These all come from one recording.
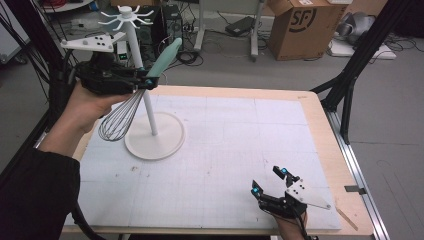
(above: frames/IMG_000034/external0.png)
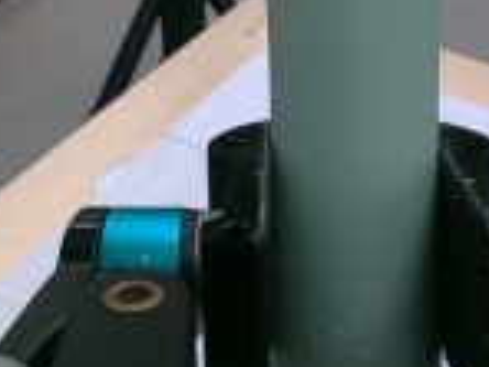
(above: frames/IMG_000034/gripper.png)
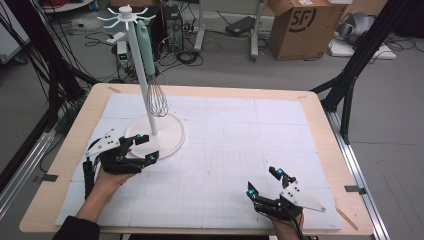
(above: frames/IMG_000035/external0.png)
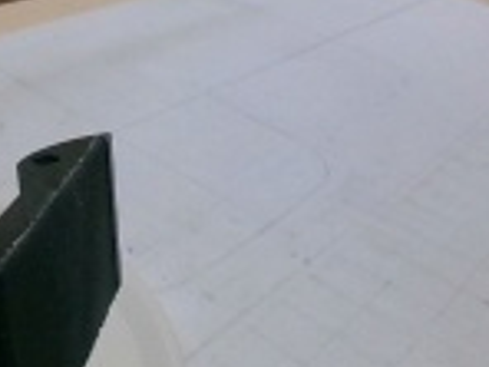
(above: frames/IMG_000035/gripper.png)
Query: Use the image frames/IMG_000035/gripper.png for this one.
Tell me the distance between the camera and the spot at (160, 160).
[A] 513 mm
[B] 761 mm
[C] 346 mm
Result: [C]
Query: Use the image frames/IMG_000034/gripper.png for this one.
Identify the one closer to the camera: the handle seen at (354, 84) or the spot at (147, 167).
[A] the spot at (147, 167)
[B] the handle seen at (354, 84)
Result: [B]
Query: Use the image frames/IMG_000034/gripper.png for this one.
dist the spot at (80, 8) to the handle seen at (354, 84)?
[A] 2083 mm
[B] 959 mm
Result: [A]
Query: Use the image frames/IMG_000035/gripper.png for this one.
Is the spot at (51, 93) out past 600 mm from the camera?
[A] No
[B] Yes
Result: [A]
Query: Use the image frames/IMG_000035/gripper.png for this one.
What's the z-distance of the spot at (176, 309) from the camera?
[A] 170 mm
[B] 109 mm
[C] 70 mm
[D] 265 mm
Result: [D]
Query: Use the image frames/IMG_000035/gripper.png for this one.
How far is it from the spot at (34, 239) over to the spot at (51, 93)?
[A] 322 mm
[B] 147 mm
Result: [A]
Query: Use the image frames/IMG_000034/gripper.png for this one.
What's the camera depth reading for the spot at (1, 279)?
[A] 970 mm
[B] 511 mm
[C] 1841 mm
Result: [B]
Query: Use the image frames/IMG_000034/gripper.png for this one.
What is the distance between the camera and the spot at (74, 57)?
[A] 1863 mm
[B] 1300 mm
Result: [A]
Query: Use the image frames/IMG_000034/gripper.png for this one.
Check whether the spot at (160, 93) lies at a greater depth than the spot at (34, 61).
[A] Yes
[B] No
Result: [B]
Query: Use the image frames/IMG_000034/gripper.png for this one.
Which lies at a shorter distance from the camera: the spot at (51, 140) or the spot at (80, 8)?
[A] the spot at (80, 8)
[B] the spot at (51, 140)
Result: [B]
